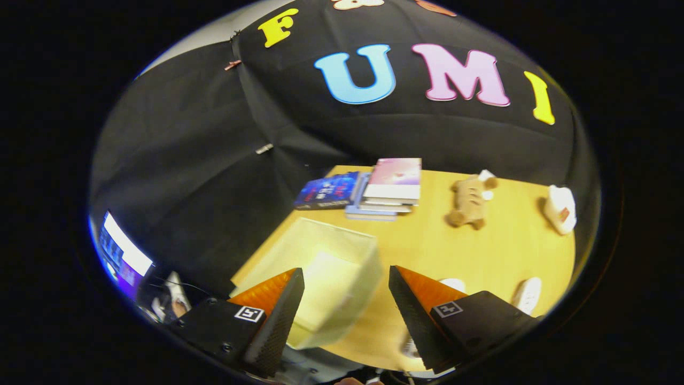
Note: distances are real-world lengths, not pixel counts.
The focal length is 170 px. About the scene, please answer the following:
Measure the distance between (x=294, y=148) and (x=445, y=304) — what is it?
1126mm

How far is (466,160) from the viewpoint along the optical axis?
631 mm

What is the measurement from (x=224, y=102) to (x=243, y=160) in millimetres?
451

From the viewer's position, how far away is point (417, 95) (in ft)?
1.76

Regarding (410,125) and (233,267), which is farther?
(233,267)

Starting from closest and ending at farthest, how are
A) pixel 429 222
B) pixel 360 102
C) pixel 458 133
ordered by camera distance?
pixel 429 222 < pixel 458 133 < pixel 360 102

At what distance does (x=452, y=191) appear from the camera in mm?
562

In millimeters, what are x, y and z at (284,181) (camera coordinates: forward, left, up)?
(1120, 414, 136)

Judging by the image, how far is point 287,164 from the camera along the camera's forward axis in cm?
108.2

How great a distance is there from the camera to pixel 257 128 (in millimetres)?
908

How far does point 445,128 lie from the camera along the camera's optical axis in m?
0.58

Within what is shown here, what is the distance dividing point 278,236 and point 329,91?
2.493 feet

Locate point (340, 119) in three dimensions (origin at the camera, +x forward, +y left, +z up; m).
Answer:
(0.773, 0.028, 0.444)

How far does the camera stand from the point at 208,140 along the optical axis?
26.48 inches

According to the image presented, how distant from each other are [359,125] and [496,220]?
0.72m

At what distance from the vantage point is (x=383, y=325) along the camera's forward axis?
0.921 feet

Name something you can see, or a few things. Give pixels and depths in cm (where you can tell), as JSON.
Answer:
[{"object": "brown plush toy", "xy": [469, 202], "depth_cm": 42.3}, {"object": "wooden table", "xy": [427, 246], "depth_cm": 42.5}, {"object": "translucent storage box", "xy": [320, 267], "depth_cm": 44.7}, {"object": "lit screen", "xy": [122, 254]}, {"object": "white plush toy", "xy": [560, 209]}, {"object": "dark blue book", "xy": [326, 191], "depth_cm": 67.1}]

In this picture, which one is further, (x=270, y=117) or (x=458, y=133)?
(x=270, y=117)
